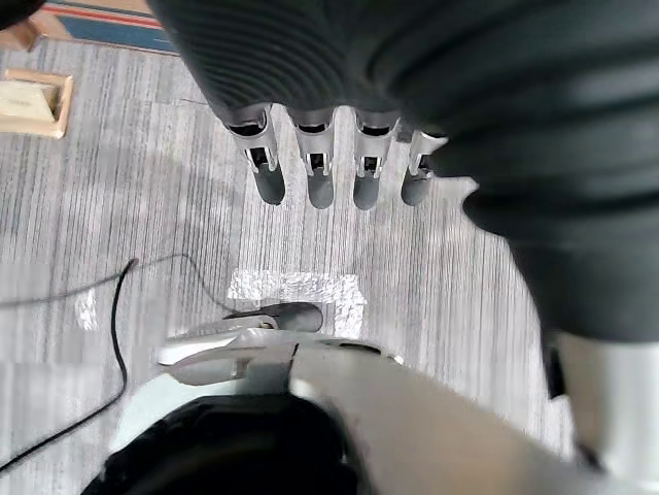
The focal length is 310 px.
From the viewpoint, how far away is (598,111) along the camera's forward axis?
45mm

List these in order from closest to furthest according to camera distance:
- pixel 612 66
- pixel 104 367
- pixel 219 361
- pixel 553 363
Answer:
pixel 612 66 < pixel 553 363 < pixel 219 361 < pixel 104 367

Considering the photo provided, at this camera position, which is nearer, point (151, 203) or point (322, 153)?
point (322, 153)

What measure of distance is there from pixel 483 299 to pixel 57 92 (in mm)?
884

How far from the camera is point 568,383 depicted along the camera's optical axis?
0.210 feet

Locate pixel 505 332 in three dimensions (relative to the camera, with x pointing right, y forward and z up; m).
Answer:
(0.353, 0.670, -0.161)

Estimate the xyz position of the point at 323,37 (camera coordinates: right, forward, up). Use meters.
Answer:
(-0.003, 0.060, 0.042)

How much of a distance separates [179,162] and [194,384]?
1.817ft

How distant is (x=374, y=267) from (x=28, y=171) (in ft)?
2.050

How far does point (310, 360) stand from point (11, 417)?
0.709 metres

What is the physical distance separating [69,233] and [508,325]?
85.6 centimetres

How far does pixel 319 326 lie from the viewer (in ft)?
1.929

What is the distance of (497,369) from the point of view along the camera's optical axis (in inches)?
26.11

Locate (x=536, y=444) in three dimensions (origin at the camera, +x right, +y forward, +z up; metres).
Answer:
(0.064, 0.101, -0.061)

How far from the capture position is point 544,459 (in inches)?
2.82

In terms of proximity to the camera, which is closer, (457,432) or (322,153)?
(457,432)

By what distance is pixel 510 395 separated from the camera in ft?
2.191

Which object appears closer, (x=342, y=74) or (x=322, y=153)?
(x=342, y=74)

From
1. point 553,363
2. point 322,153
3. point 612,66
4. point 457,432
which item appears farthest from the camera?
point 322,153

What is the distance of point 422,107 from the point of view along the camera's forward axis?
6.1cm

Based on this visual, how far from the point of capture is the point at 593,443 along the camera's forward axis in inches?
2.42

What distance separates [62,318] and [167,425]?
23.46 inches

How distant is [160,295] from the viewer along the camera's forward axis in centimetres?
54.7
